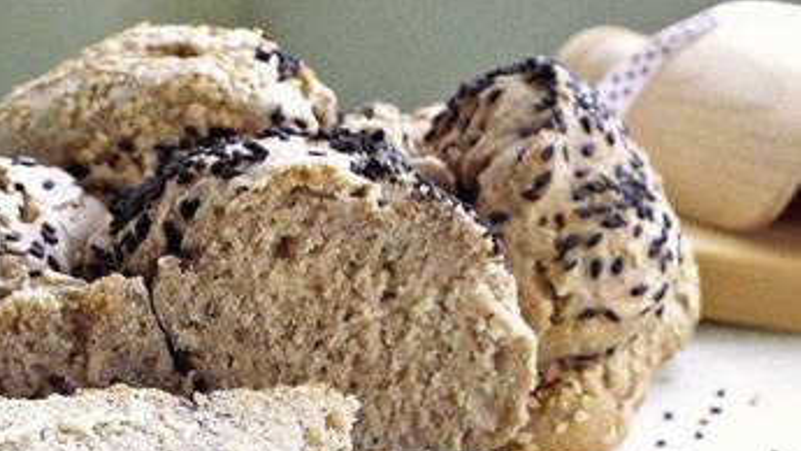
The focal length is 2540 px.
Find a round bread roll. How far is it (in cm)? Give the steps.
Location: (333, 287)
Endpoints: (138, 189), (532, 384)
Apparent span = sqrt((532 - 138)^2 + (384 - 189)^2) = 440 px
Real span ≈ 6.7 cm
Distance from the camera = focal length * real span / apparent span = 2540 * 6.7 / 440 = 38.7 cm
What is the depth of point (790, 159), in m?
0.51
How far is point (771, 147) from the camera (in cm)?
50.9
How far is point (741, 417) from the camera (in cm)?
44.3
